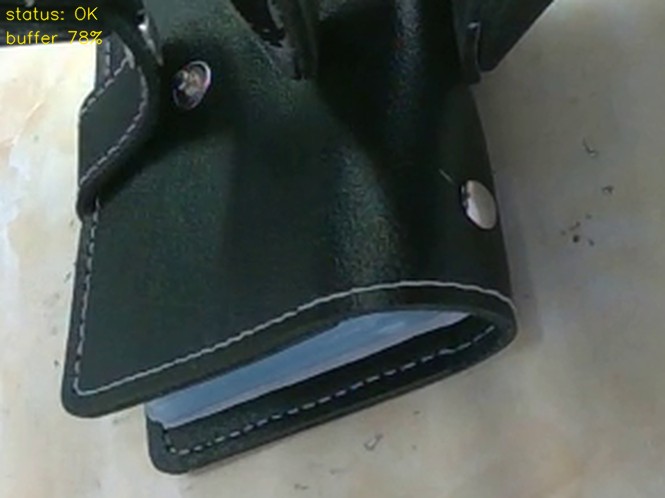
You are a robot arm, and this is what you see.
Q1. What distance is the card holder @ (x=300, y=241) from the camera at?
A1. 13.5 centimetres

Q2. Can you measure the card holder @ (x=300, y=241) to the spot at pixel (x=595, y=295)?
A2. 4.0 centimetres

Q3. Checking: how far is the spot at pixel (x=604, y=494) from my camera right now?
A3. 12.0 centimetres

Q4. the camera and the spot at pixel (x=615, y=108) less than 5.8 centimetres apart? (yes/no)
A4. no

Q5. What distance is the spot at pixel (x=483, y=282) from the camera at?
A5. 12.4 centimetres

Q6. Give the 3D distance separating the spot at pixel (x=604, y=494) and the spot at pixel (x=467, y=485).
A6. 2.0 centimetres

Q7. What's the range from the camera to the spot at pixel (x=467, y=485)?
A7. 13.2 centimetres

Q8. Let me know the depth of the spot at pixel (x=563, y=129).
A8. 13.7 centimetres

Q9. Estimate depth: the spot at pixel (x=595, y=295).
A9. 12.7 centimetres

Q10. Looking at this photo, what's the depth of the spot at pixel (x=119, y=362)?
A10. 15.3 centimetres

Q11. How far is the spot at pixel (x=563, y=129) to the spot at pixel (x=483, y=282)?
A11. 2.8 centimetres

